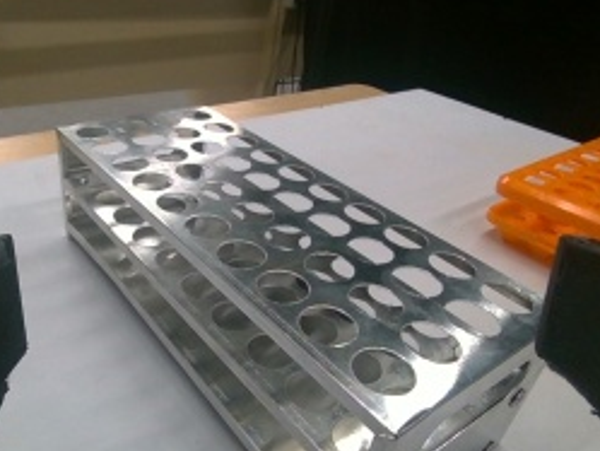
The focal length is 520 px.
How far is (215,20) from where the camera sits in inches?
69.21

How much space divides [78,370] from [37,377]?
18 mm

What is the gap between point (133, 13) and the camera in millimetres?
1563

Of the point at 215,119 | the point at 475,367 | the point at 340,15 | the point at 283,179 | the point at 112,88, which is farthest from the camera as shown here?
the point at 112,88

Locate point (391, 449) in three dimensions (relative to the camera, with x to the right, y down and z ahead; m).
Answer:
(0.024, 0.060, 0.143)

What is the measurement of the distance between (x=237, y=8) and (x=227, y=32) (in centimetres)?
8.4

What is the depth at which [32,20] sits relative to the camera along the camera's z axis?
1.380 m

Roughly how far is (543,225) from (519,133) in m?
0.285

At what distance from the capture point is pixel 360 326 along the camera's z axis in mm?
174

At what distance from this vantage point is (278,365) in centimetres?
18.0

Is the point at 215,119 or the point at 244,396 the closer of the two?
the point at 244,396

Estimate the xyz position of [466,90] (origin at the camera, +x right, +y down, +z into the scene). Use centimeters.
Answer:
(40.8, -33.7, 139.4)

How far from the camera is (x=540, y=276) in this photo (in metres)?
0.369

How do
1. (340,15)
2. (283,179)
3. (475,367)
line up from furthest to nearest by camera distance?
(340,15) → (283,179) → (475,367)

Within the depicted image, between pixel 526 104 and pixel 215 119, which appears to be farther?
pixel 526 104

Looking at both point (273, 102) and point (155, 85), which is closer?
point (273, 102)

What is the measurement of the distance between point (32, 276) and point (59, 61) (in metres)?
1.418

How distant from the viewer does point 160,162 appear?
0.855 feet

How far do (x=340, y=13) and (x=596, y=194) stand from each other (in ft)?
4.169

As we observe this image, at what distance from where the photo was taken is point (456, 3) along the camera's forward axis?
1371mm

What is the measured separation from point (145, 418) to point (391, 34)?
1.514m

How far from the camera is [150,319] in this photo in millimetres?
244

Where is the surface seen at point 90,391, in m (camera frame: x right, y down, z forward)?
(-0.093, 0.074, 0.218)
